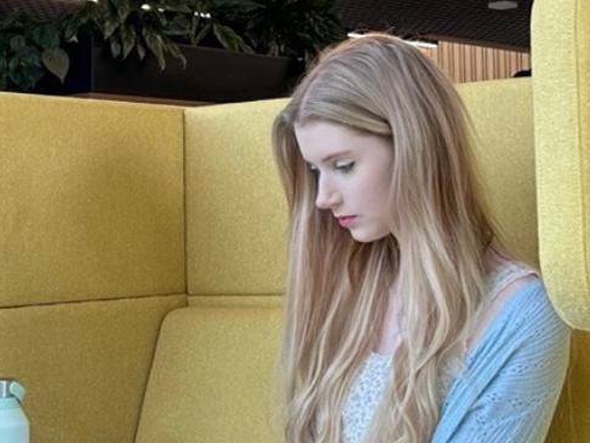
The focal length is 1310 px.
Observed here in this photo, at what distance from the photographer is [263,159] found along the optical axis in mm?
2131

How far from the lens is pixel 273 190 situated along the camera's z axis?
6.93 feet

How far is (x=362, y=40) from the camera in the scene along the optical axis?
1561 millimetres

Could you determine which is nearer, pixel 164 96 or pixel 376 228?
pixel 376 228

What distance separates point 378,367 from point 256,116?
696 millimetres

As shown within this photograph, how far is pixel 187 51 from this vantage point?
154 inches

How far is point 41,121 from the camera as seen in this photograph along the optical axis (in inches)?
79.0

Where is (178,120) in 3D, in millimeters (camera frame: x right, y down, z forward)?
(-201, -175, 2250)

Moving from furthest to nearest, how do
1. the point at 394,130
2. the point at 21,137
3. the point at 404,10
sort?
the point at 404,10 → the point at 21,137 → the point at 394,130

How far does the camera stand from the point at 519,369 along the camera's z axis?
1.41 m

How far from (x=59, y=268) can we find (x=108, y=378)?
210mm

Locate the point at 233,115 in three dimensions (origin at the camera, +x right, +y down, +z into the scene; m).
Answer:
(-0.10, -0.18, 2.19)

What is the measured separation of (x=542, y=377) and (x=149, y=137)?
976 mm

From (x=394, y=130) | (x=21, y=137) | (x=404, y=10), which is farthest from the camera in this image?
(x=404, y=10)

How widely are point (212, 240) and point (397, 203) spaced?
29.5 inches

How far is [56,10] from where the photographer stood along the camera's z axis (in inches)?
385

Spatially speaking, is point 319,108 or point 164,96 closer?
point 319,108

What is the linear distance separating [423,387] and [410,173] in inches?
9.7

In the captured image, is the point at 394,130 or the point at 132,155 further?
the point at 132,155

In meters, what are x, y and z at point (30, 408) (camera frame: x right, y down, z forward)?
(-0.40, 0.29, 1.99)

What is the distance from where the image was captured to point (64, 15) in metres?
3.66

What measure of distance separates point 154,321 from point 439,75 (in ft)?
2.81

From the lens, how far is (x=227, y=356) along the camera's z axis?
2.08 m
